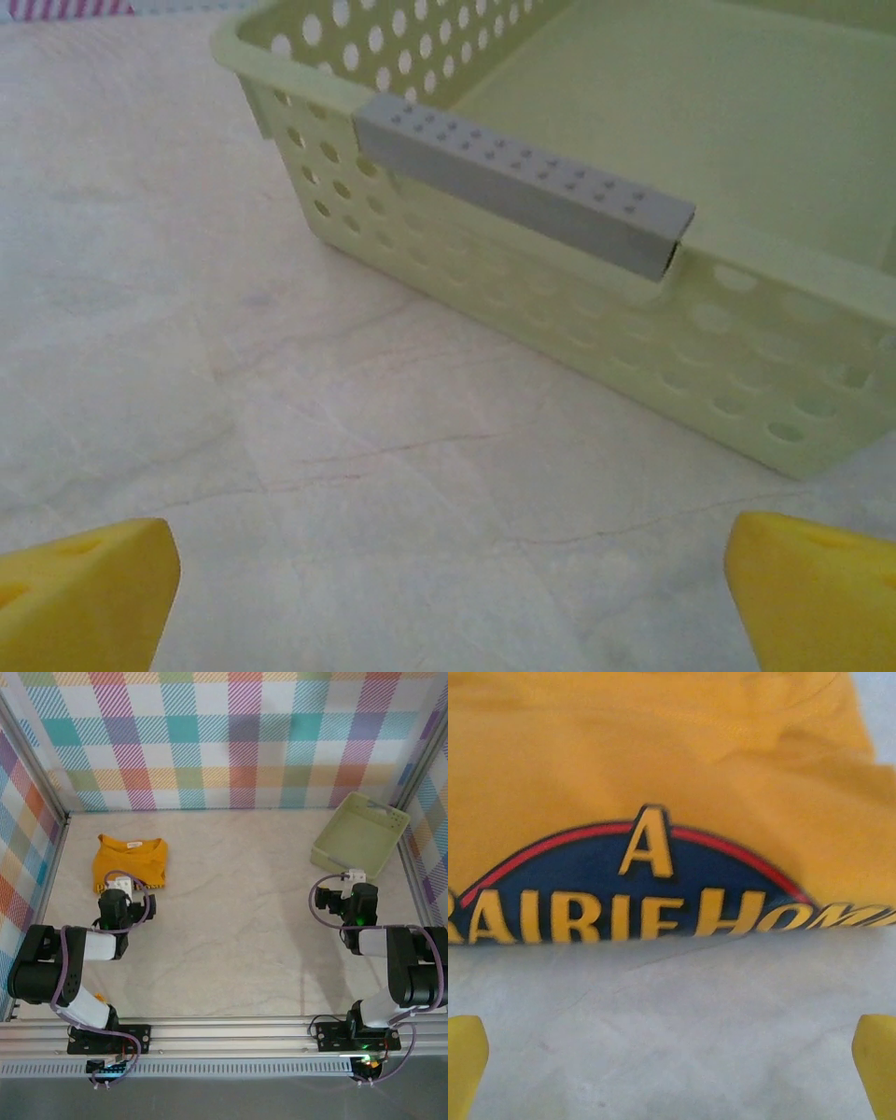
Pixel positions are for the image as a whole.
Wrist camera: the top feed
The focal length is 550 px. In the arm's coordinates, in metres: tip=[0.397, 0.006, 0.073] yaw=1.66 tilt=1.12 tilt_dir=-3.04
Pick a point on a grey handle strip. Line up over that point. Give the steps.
Grey handle strip: at (517, 181)
Where the gripper would land: (459, 618)
Offset right in the picture ~ 0.016 m
Offset up in the picture ~ 0.068 m
Picture right, in the arm's axes = (cos(yaw), sin(yaw)) = (cos(1.66), sin(1.66)) = (-0.089, 0.996)
Picture up, in the arm's axes = (-sin(yaw), cos(yaw)) = (-0.996, -0.089)
Move = offset right * picture right + offset up * picture up = 0.016 * (-0.089, 0.996) + 0.068 * (-0.996, -0.089) = (-0.069, 0.010) m
New position = tip + move = (0.397, 0.006) + (-0.069, 0.010) = (0.328, 0.016) m
Length of the move = sqrt((-0.069)**2 + 0.010**2) = 0.070 m
Lined up to begin with (within 0.02 m)? 0.070 >= 0.02, so no
